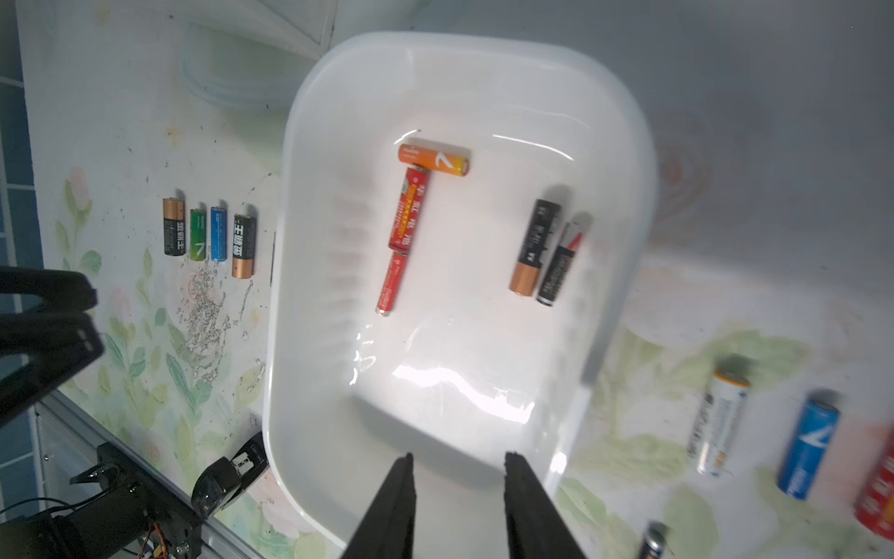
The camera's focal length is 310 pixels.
Question: Do you know how far the fingertips are from the black-and-silver battery at (572,234)? Reply in plain English.
Answer: The fingertips are 128 mm from the black-and-silver battery at (572,234).

Question: If we only count the gripper's forward direction, how far is the slim red battery at (414,189) from the fingertips? Reply in plain English.
Answer: Something like 129 mm.

Question: in gripper-cam coordinates, is the slim red battery at (414,189) an up move or a down move? Reply in plain English.
Answer: That's a move up.

Question: Along the gripper's pointing direction, would the red cylindrical battery at (398,259) lie beyond a 60 mm advance? Yes or no?
Answer: yes

Question: how far left right up down to get on the orange battery at (433,160)
Reply in plain English.
Answer: 11 mm left and 68 mm up to line up with the orange battery at (433,160).

Question: left/right + up/down from the tool axis to the black-and-gold battery at (243,222)
Reply in plain English.
Answer: 174 mm left and 16 mm up, roughly.

Question: What's the planar correction from the current tool axis to the red cylindrical battery at (398,259)? Reply in plain English.
Answer: Translate 34 mm left and 13 mm up.

Question: How far to the left or right of where the gripper is pointing is the slim red battery at (414,189)? Reply in plain English.
Answer: 23 mm left or so.

